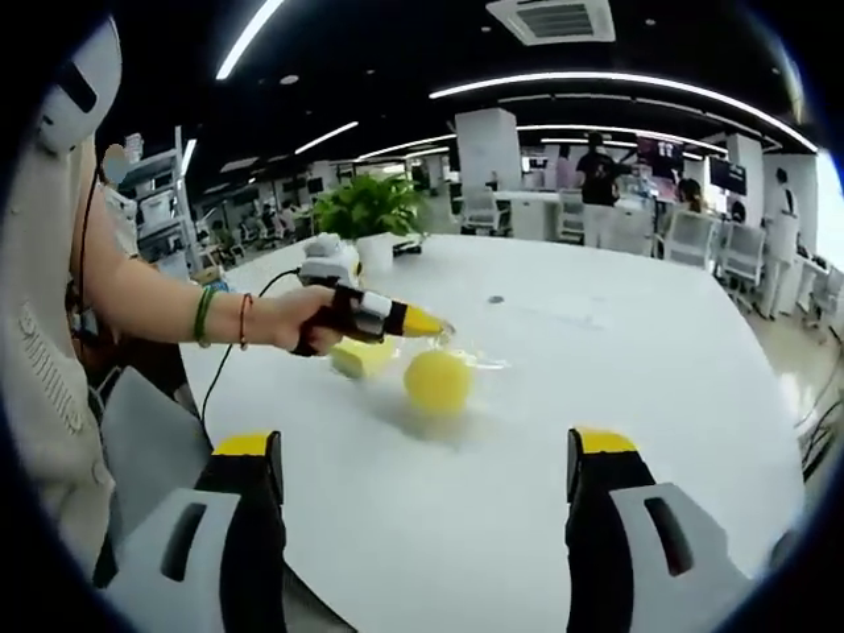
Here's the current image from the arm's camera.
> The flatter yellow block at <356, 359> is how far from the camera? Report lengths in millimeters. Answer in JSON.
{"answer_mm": 420}
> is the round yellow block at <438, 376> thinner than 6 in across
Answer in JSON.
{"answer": true}
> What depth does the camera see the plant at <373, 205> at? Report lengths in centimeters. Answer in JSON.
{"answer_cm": 77.2}
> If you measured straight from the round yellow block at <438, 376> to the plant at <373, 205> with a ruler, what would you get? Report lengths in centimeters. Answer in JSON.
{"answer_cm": 62.3}
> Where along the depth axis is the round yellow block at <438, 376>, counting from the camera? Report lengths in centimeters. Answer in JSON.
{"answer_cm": 31.6}
